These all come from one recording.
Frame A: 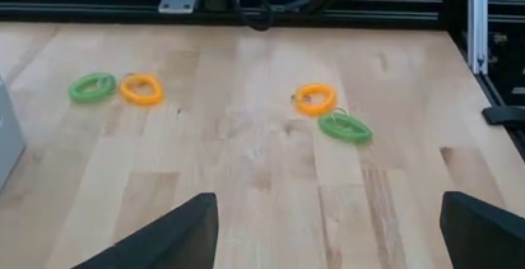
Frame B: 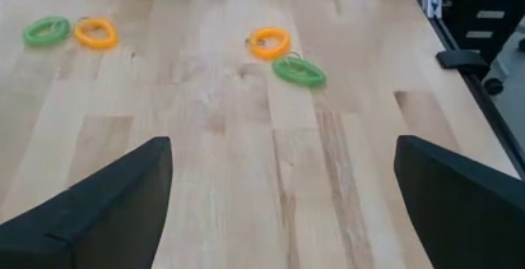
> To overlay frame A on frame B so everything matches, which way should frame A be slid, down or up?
up
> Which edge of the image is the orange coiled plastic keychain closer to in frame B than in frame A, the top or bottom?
top
